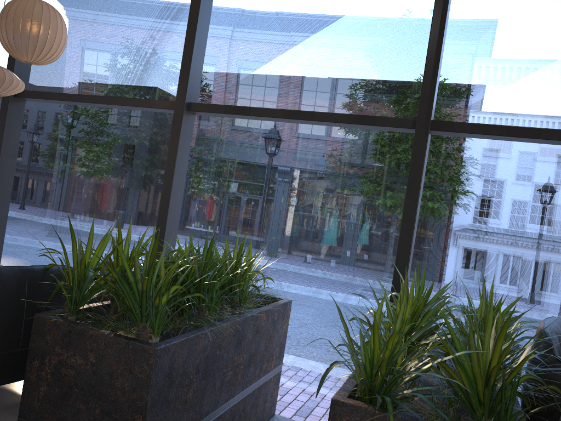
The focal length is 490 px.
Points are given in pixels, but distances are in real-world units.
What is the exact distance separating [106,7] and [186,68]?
1342 millimetres

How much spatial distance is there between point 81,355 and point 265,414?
1.79 m

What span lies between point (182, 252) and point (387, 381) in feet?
4.32

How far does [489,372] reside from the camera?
177cm

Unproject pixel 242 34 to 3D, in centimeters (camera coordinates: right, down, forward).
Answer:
(-33, -156, 430)

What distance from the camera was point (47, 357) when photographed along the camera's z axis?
7.48 ft

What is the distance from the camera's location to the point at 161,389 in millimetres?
2165

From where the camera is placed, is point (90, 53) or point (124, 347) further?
point (90, 53)

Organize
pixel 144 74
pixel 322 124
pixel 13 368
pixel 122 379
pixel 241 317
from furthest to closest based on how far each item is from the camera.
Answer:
pixel 144 74 > pixel 322 124 > pixel 241 317 > pixel 13 368 > pixel 122 379

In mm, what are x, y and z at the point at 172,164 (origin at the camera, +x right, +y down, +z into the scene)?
(-938, -399, 4234)

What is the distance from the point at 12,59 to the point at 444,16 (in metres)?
4.18

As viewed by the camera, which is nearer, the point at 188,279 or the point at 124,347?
the point at 124,347

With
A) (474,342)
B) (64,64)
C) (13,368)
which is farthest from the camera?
(64,64)

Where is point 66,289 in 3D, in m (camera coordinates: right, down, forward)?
(-1.07, 0.39, 2.42)

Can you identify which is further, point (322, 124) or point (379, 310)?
point (322, 124)

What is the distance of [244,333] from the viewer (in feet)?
9.76

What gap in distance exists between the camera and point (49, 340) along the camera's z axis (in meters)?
2.28

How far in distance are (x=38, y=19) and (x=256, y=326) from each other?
2.65 meters

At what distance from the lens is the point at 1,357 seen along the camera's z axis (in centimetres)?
233

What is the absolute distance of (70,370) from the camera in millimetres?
2230

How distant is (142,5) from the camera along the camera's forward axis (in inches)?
184

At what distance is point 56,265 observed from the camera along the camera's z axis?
2533 mm

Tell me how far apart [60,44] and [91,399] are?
2.66 meters
